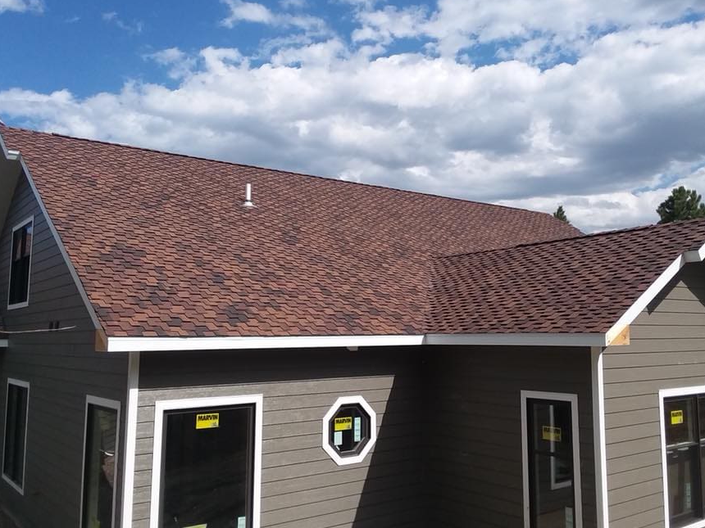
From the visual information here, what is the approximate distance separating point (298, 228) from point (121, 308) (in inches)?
174

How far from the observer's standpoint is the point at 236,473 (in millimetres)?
6679

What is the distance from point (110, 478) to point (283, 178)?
7.31 metres

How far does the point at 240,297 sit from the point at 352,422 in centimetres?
207

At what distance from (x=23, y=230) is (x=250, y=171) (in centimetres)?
414

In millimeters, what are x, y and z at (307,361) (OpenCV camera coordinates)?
(-523, 1124, 7229)

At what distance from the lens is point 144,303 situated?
6250 mm

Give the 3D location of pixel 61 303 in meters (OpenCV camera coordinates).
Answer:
(-3.74, 0.51, 8.11)

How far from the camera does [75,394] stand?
24.7 ft

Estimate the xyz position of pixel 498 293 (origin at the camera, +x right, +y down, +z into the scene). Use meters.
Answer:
(1.91, 0.39, 8.15)

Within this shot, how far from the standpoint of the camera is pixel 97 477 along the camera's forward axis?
6.86m

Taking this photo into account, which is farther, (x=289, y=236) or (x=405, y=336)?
(x=289, y=236)

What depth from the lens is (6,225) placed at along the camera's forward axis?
11212 mm

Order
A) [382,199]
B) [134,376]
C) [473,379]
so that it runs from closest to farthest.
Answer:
[134,376], [473,379], [382,199]

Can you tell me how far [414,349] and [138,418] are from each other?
364 centimetres

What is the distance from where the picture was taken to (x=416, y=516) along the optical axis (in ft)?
26.0

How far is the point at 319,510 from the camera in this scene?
7.14 metres

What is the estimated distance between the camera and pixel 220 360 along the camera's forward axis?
6.59 metres

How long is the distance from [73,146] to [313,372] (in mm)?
5952

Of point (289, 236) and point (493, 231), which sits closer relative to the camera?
point (289, 236)

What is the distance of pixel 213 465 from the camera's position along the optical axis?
21.4 ft

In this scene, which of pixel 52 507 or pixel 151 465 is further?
pixel 52 507

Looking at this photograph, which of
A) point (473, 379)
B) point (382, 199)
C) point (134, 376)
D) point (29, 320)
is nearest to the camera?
point (134, 376)
